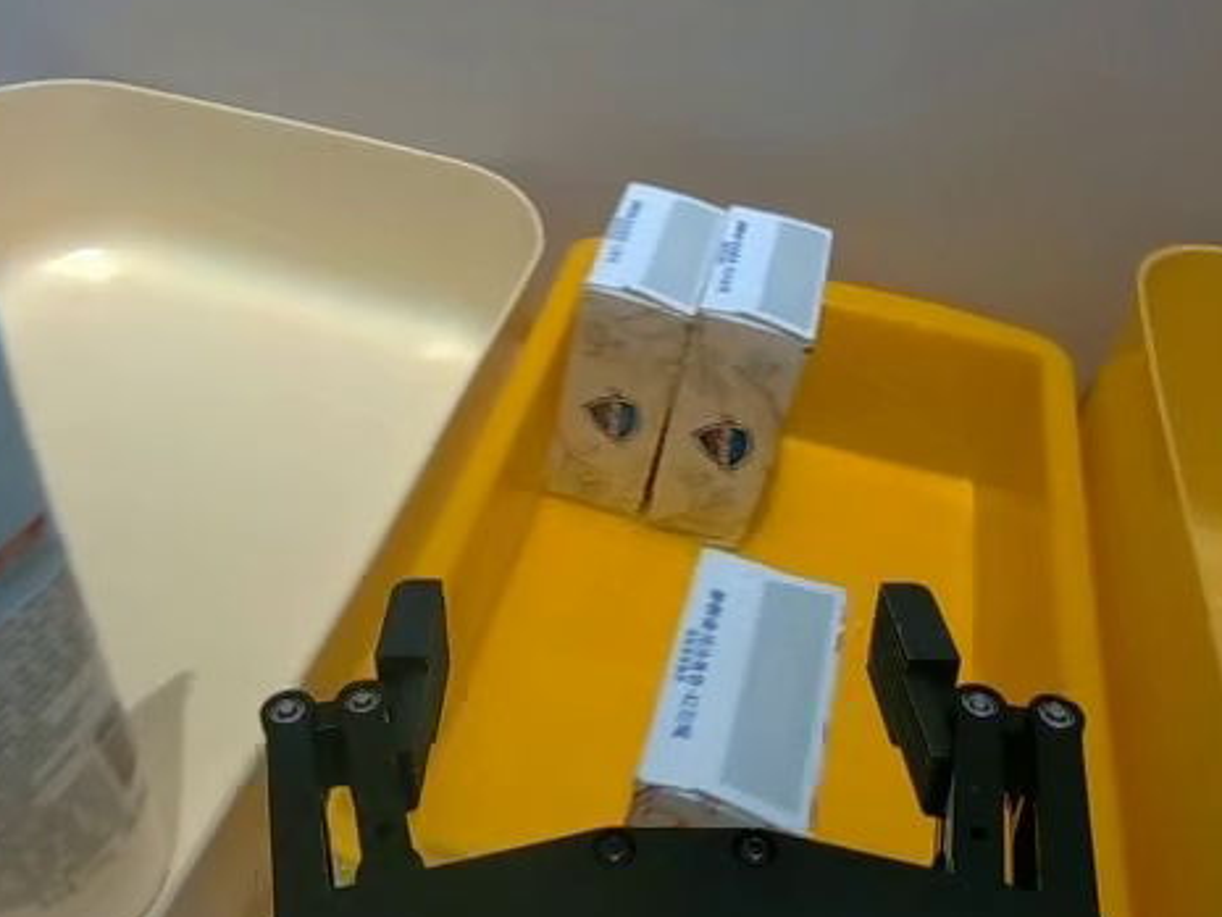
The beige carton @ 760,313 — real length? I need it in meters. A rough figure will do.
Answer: 0.11 m
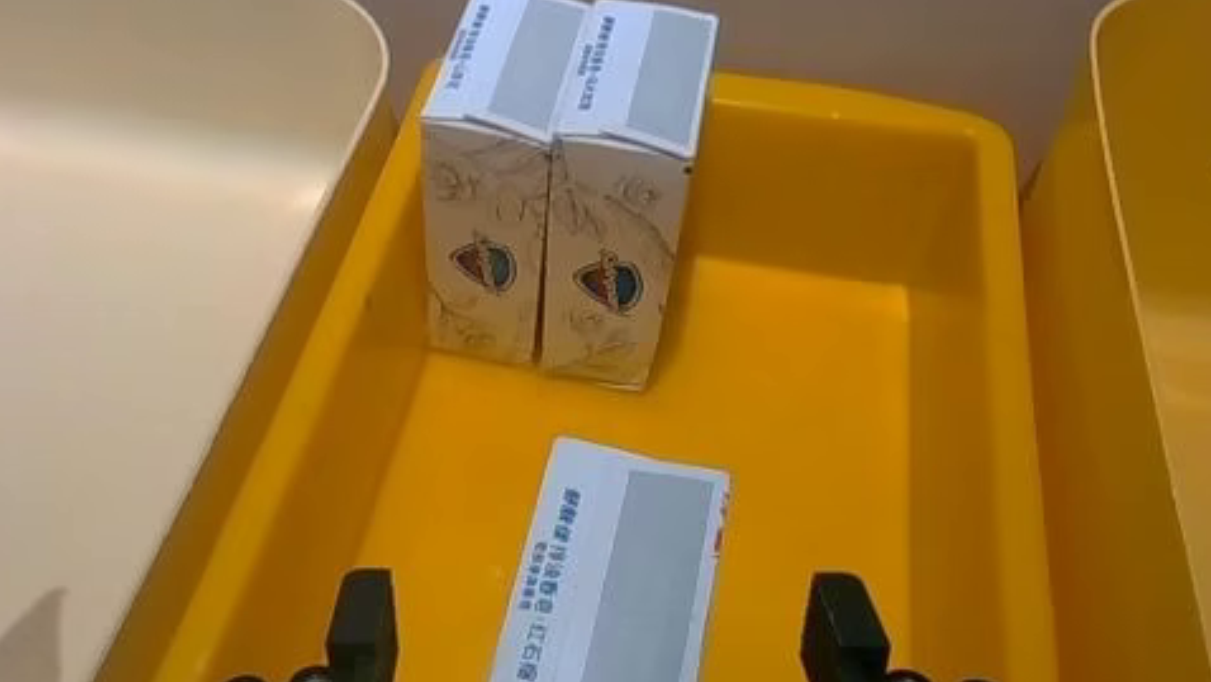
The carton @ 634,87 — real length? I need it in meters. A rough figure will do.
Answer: 0.11 m
